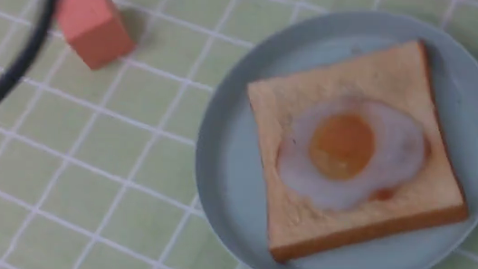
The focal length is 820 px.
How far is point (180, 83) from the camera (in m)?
0.55
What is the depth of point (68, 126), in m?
0.55
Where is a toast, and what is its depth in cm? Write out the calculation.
Position in the image: (388, 73)
Edge pixels: (263, 175), (441, 130)
Size in the image = sqrt((441 - 263)^2 + (175 - 130)^2) = 184 px
Physical size: about 10.9 cm
Distance from the camera = focal length * physical size / size in the image = 820 * 10.9 / 184 = 48.6 cm
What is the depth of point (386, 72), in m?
0.50
